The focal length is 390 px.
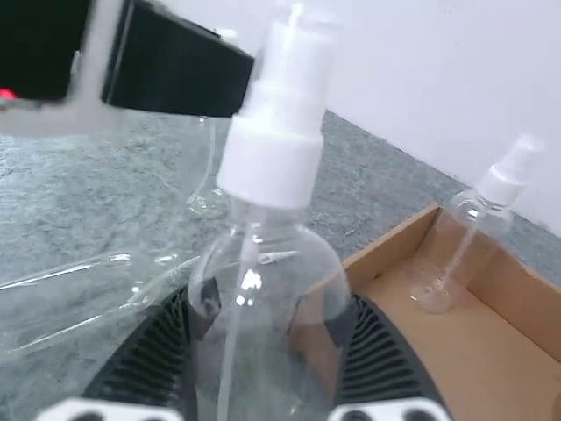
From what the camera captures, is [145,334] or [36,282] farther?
[36,282]

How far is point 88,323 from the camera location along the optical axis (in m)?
0.237

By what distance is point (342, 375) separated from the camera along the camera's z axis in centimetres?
9.2

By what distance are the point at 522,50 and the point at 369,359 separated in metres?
0.448

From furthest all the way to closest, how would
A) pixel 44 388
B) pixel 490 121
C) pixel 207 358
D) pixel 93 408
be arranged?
pixel 490 121, pixel 44 388, pixel 207 358, pixel 93 408

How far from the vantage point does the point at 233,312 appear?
0.100 m

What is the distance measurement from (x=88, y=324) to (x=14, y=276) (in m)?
0.062

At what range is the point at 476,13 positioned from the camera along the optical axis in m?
0.435

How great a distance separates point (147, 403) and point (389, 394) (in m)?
0.050

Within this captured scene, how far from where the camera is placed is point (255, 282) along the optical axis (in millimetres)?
100

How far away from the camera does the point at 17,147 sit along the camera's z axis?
33.2cm

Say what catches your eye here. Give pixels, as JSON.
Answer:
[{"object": "clear bottle", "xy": [97, 276]}]

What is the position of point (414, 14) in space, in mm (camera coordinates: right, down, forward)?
(152, -238, 482)

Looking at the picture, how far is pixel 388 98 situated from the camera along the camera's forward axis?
54.9 cm

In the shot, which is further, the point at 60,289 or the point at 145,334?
the point at 60,289

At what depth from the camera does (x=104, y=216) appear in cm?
29.6

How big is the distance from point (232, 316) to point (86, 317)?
0.591ft

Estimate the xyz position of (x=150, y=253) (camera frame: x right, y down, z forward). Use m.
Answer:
(-0.098, 0.030, 0.279)
